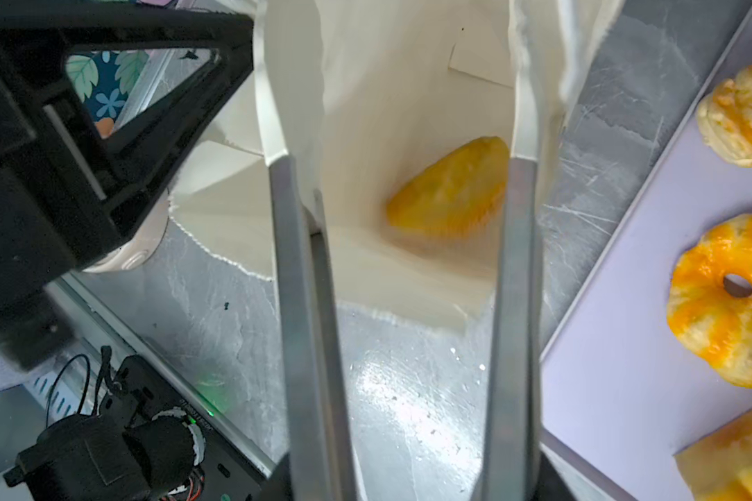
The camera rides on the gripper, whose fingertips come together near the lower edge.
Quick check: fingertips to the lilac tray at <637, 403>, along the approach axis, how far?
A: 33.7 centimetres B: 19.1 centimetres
B
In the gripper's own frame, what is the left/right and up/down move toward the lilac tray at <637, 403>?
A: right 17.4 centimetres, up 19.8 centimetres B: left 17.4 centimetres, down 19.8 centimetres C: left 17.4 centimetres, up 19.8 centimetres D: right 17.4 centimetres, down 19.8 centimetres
D
